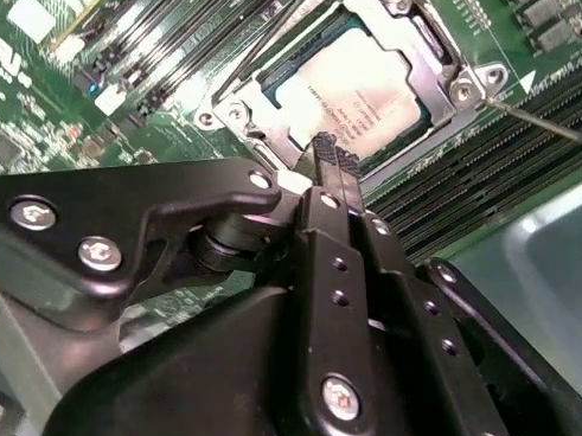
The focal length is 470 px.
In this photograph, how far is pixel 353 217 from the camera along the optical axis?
0.125 metres

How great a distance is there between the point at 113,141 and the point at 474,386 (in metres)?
0.161

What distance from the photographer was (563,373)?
151mm

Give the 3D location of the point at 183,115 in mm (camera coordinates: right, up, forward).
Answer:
(-42, 40, 181)

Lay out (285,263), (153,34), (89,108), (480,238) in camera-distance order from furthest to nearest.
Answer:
(480,238) → (89,108) → (153,34) → (285,263)

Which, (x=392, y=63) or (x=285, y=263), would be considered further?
(x=392, y=63)

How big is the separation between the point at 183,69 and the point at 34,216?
11.2 cm

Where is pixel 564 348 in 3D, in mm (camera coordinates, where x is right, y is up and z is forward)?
(91, -44, 157)

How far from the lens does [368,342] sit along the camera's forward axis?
0.249 ft

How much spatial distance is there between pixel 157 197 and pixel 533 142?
154 millimetres

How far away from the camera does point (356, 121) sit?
0.568ft

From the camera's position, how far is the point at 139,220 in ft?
0.265

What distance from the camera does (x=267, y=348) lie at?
0.074 m

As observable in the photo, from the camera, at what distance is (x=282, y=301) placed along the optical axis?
85 millimetres

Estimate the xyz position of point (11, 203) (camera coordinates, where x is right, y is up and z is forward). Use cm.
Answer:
(-4.2, 0.2, 7.0)

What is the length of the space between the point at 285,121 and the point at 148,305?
0.401 ft

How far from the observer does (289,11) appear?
0.158 metres

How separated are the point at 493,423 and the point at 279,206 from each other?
0.066m

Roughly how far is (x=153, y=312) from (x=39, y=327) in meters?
0.177

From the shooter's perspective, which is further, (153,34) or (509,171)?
(509,171)

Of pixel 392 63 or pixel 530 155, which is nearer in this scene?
pixel 392 63

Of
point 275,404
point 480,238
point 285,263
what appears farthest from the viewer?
point 480,238

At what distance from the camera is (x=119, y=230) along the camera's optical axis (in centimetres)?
7.6
